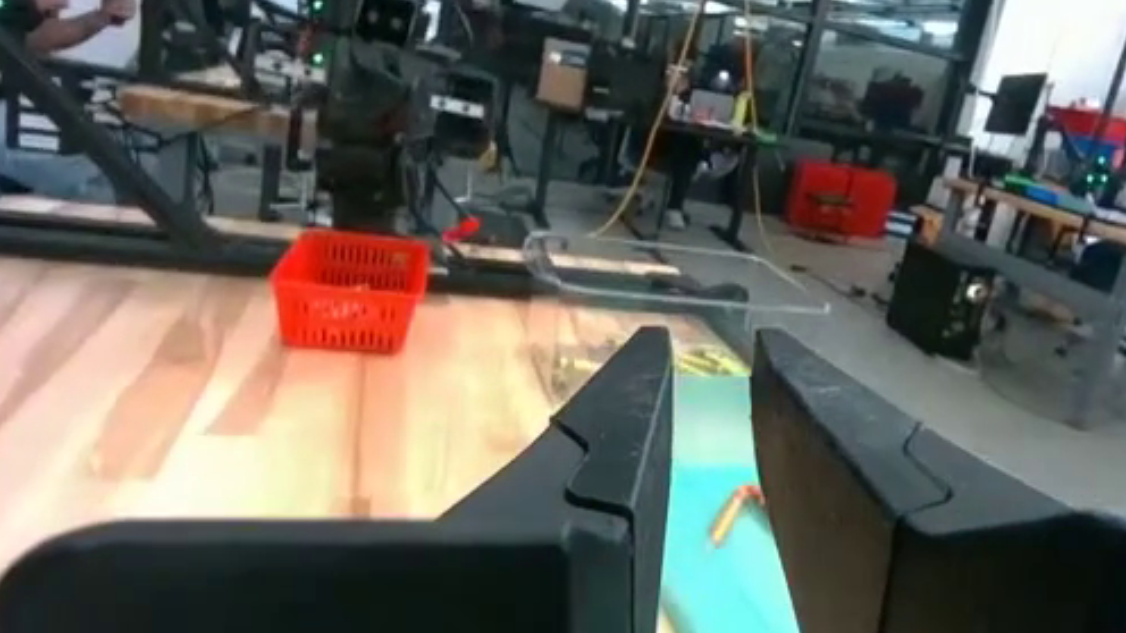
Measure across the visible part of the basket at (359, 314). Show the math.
Physical span ≈ 10.8 cm
Opposite edges: (272, 285), (422, 298)
Apparent span = √((422 − 272)² + (298 − 285)²) = 151 px
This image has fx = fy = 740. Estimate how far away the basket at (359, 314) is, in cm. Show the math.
Depth = focal length × physical span / apparent span = 740 × 10.8 / 151 = 52.9 cm
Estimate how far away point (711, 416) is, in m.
0.521
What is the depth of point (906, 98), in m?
5.539
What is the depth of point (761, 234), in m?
5.319
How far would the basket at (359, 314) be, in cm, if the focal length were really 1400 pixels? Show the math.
Depth = focal length × physical span / apparent span = 1400 × 10.8 / 151 = 100.1 cm
